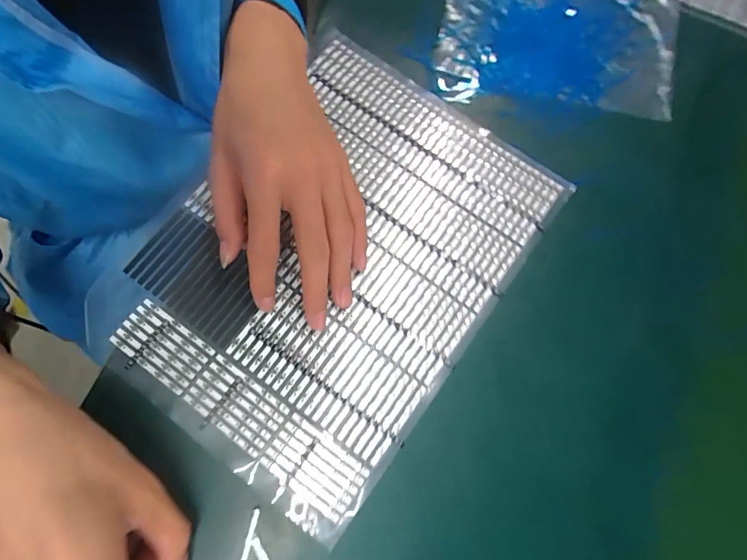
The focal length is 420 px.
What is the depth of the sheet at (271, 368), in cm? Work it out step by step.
Opposite edges: (438, 97), (202, 447)
Actual size ≈ 29.9 cm
Size in pixels = √((438 − 202)² + (447 − 97)²) = 422 px
Distance from the camera = focal length × actual size / size in pixels = 420 × 29.9 / 422 = 29.8 cm
